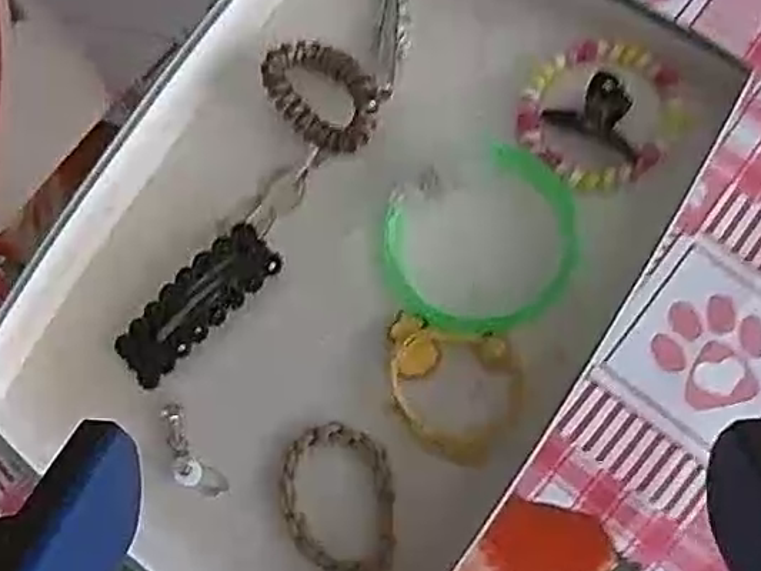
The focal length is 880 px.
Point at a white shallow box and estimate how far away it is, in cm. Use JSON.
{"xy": [297, 354], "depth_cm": 34.8}
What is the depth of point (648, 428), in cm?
32.4
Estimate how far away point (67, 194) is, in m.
0.374
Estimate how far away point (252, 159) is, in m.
0.378
